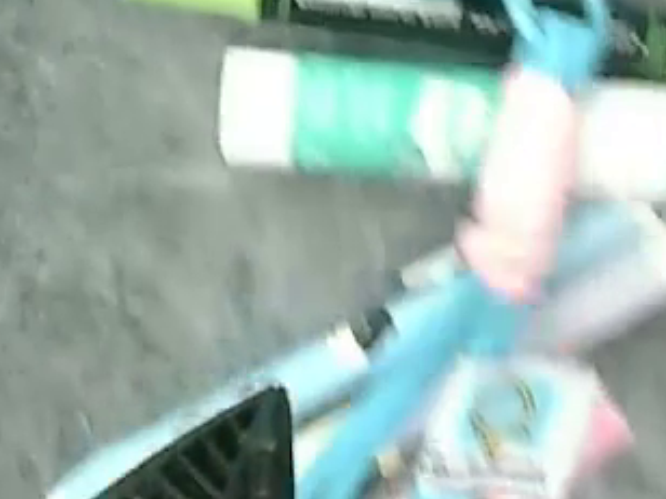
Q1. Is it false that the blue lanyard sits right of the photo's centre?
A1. no

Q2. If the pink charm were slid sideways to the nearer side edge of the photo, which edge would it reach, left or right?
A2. right

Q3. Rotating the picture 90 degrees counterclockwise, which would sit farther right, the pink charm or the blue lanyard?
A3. the blue lanyard

